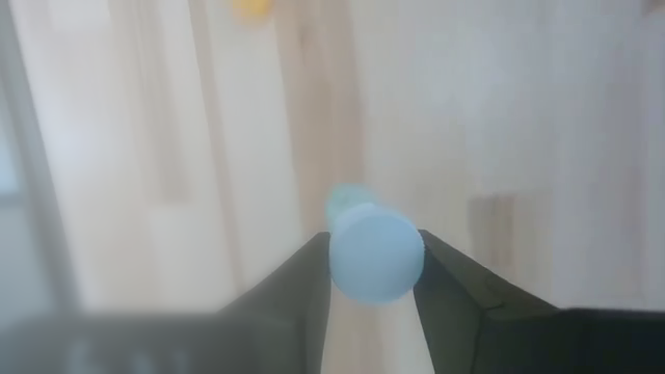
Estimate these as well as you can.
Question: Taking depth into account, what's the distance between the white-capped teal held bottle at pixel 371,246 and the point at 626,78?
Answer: 165 millimetres

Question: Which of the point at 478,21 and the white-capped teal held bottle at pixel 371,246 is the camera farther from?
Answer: the point at 478,21

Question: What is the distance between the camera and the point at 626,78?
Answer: 160 millimetres

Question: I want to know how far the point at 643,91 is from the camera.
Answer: 160 millimetres

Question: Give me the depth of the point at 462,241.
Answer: 177 millimetres

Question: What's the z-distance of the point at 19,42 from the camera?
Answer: 179 millimetres

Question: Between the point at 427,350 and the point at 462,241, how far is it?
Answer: 66 millimetres

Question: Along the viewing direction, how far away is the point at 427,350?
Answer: 187 millimetres

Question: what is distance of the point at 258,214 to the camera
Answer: 183 millimetres

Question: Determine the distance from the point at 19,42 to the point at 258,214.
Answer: 158 millimetres

